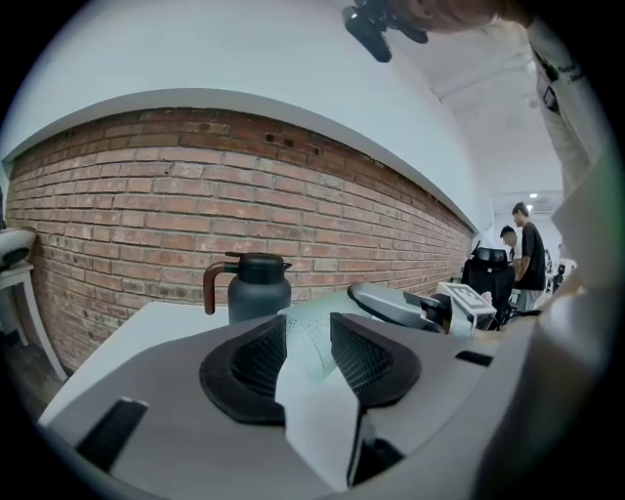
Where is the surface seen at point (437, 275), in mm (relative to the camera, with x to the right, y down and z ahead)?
(1127, 258, 1066)

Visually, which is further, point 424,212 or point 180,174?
point 424,212

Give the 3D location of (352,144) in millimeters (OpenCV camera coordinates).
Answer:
(171, -426, 523)

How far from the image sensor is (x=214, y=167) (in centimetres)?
39.8

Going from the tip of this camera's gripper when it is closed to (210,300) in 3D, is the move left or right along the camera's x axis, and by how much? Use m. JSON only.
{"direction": "left", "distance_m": 0.205}

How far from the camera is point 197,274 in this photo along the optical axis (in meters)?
0.41

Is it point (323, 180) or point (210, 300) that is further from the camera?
point (323, 180)

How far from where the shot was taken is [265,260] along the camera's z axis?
26.4 cm

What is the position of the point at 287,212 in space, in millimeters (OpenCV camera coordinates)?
(-82, -124, 512)

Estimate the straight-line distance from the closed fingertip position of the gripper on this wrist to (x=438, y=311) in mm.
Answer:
127

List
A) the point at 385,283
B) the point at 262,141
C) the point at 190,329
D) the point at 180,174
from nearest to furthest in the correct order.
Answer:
the point at 190,329
the point at 180,174
the point at 262,141
the point at 385,283

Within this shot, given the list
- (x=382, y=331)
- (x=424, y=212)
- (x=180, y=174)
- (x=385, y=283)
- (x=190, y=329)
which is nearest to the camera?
(x=382, y=331)

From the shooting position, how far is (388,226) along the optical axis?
724 millimetres

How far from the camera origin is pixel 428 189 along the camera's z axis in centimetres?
78.4

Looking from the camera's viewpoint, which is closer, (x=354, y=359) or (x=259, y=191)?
(x=354, y=359)

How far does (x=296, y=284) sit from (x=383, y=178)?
0.68 m

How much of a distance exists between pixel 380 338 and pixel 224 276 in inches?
19.31

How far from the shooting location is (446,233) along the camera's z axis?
1109mm

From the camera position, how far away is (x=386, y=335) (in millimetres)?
71

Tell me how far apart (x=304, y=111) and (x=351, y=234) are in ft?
1.64

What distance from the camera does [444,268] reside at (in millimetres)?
1144

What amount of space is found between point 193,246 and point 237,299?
29.8 cm

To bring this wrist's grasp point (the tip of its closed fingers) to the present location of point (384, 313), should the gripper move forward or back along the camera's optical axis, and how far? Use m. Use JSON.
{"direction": "forward", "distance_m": 0.023}

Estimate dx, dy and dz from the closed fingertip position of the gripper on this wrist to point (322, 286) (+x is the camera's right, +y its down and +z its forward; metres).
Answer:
(0.042, 0.109, 0.481)

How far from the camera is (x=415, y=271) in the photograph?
883 mm

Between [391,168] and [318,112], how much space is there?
537mm

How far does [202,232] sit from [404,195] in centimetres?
101.3
